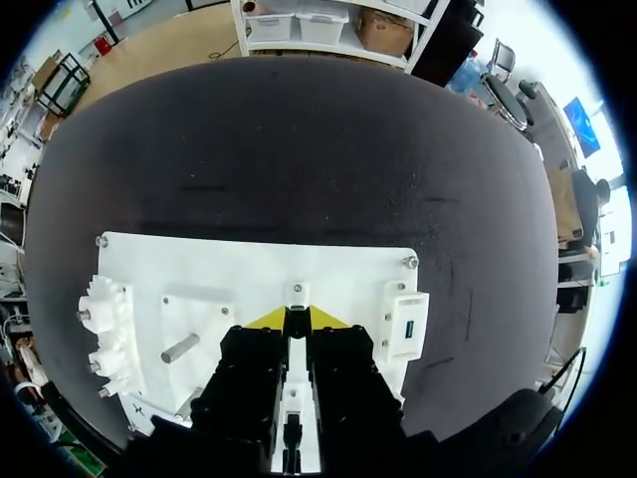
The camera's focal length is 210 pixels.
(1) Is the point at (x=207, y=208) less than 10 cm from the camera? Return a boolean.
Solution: false
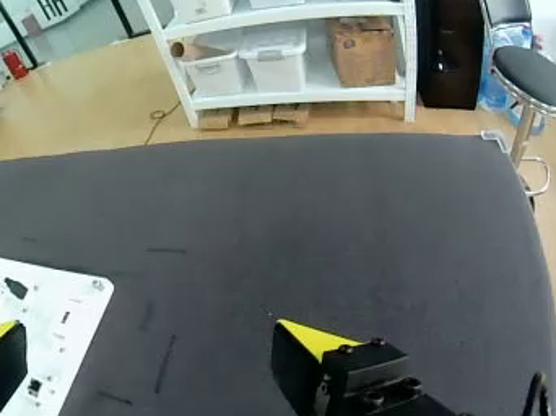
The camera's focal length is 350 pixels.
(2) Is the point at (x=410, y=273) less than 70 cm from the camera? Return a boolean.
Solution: true
